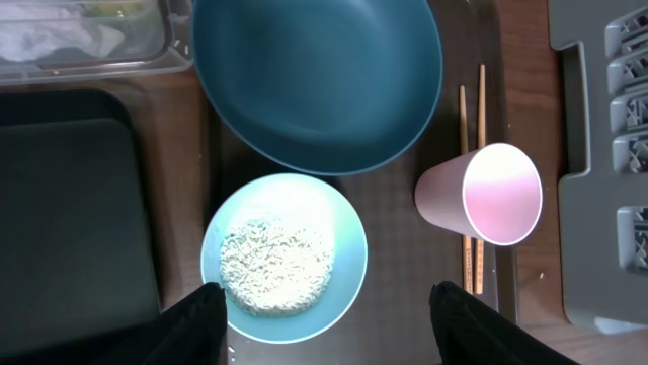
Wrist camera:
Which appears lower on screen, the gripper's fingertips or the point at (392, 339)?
The point at (392, 339) is lower in the picture.
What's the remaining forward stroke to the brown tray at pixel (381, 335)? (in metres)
0.138 metres or so.
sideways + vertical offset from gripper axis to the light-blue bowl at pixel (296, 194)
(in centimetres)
To line the gripper up with the light-blue bowl at pixel (296, 194) in its own frame, it should move 2.4 centimetres to the left and 5.3 centimetres down.
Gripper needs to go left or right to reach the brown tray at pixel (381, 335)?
Right, that's it.
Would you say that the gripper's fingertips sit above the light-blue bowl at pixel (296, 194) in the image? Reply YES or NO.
NO.
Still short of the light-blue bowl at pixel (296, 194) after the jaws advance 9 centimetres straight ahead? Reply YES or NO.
YES.
